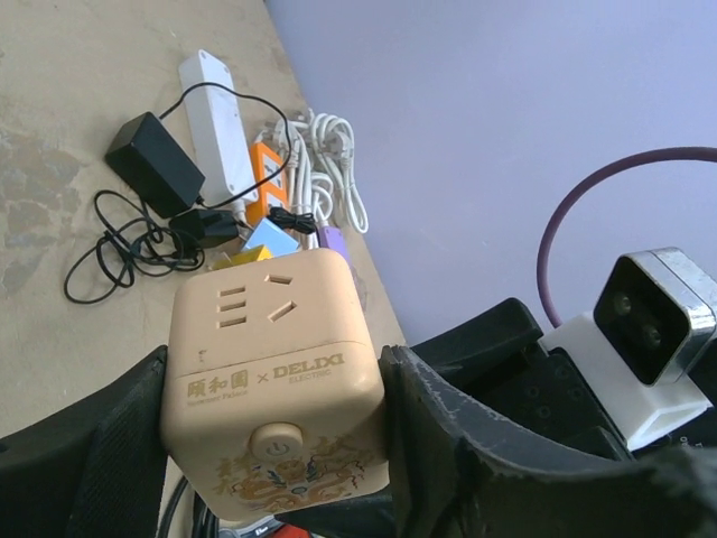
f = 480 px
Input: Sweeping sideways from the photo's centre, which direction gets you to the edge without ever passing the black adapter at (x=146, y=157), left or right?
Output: right
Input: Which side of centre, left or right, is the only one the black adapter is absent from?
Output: right
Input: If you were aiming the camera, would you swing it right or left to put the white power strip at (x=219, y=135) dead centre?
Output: left
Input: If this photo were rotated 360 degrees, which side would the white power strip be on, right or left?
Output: left
